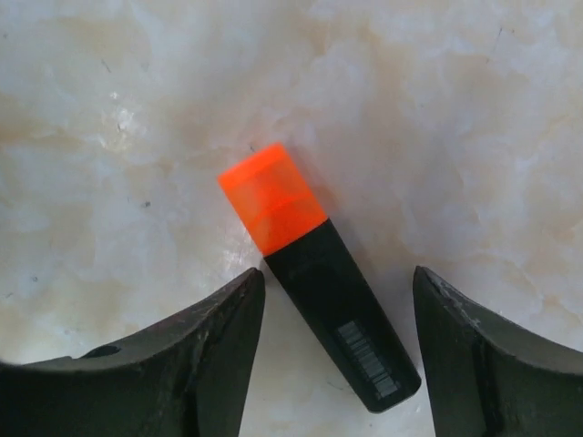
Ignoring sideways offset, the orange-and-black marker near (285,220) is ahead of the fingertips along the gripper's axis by 0.6 centimeters.
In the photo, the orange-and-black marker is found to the left of the gripper.
